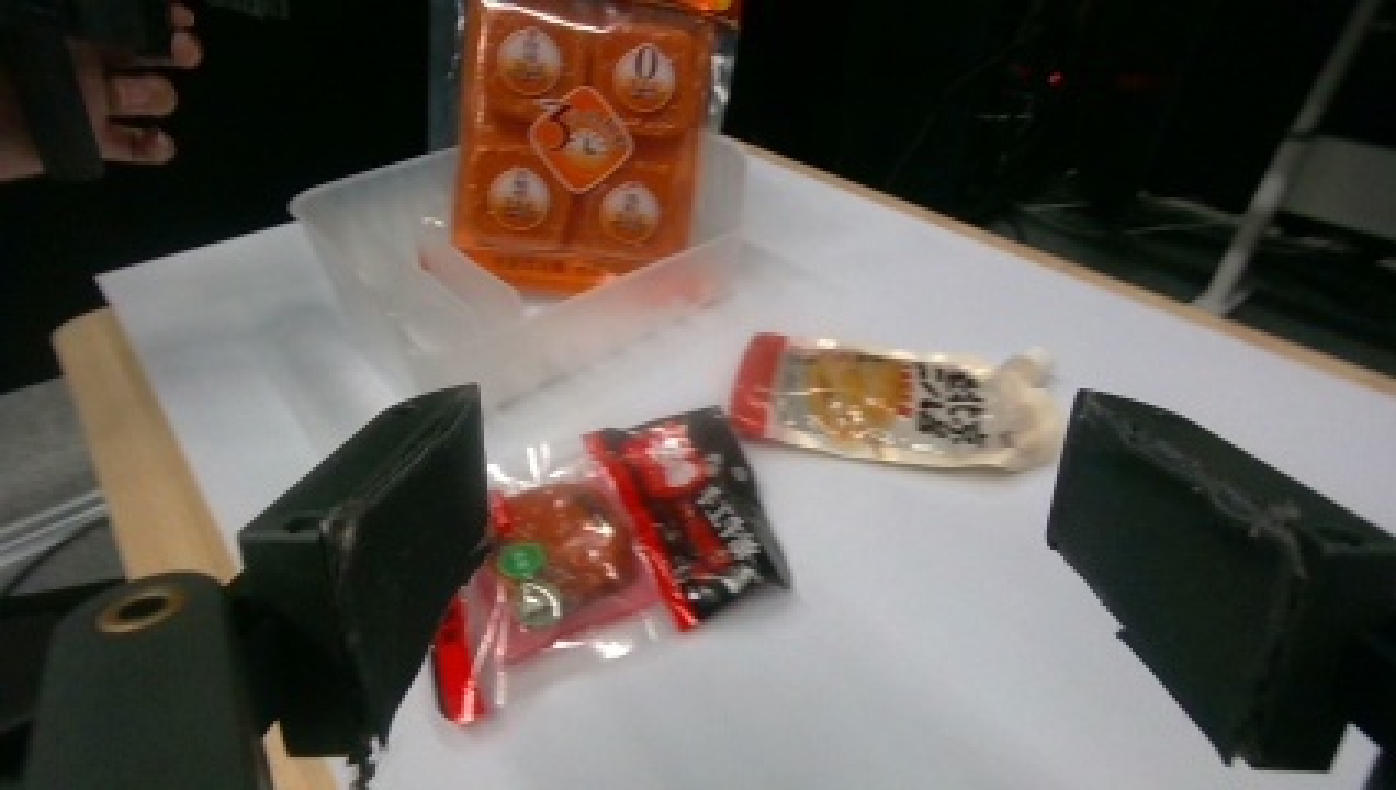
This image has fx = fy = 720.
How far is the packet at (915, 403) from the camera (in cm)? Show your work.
Real size ~ 16.2 cm
Opposite edges: (732, 392), (1054, 412)
Size in pixels = sqrt((1054 - 732)**2 + (412 - 392)**2) = 323 px
Distance from the camera = focal length * real size / size in pixels = 720 * 16.2 / 323 = 36.1 cm
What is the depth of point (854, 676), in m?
0.265
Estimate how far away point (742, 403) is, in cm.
36.6
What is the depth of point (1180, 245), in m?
1.781
